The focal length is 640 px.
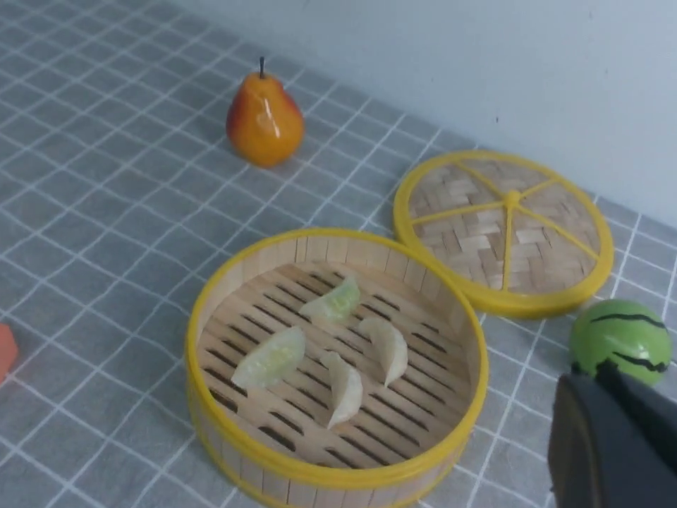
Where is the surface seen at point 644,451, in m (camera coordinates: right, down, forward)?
(0.041, 0.026, 0.086)

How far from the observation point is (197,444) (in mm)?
466

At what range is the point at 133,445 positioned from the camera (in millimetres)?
457

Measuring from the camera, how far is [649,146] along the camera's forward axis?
654 millimetres

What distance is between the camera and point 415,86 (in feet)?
2.491

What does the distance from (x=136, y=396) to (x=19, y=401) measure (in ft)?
0.272

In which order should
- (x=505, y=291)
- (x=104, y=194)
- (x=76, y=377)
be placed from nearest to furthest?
(x=76, y=377)
(x=505, y=291)
(x=104, y=194)

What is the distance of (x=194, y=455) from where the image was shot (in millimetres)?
458

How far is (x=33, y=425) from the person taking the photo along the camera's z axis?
1.514ft

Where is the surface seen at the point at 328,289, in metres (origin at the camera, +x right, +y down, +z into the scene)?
(-0.008, 0.029, 0.526)

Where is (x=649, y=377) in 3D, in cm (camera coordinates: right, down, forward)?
(23.8, 9.5, 49.1)

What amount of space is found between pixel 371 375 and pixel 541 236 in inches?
9.36

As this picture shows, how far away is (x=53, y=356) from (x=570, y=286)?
43.7cm

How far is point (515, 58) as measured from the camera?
0.669 meters

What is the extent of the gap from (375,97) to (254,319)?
403 mm

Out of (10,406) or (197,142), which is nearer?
(10,406)

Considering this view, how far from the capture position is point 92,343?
513mm

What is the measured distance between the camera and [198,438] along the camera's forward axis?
0.468m

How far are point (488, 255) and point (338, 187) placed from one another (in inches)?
7.00

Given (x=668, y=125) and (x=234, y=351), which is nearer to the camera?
(x=234, y=351)

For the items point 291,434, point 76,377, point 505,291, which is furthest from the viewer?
point 505,291

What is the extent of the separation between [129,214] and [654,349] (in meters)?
0.472
